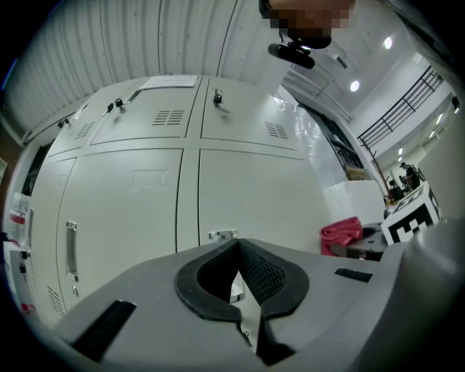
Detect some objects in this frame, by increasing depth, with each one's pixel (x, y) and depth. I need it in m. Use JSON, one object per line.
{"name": "grey metal cabinet", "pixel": [276, 200], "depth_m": 0.193}
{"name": "grey metal cabinet", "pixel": [248, 113], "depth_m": 0.289}

